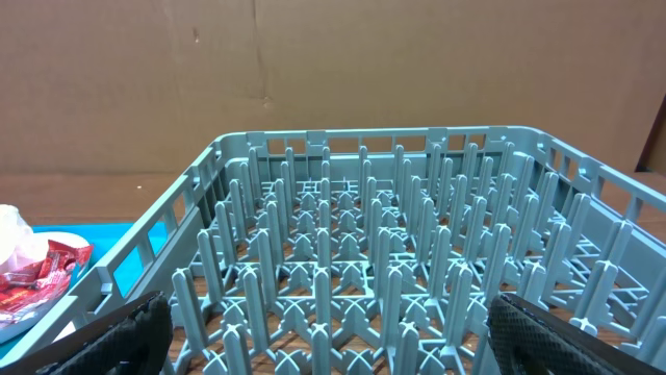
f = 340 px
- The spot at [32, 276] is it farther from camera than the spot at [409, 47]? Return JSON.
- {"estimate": false}
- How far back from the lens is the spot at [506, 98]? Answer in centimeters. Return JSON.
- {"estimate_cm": 57.7}
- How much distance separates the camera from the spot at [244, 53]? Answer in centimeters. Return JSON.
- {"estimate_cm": 55.8}
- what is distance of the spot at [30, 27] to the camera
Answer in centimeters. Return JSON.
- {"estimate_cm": 55.6}
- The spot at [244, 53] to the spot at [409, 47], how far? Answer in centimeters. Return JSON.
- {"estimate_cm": 27.2}
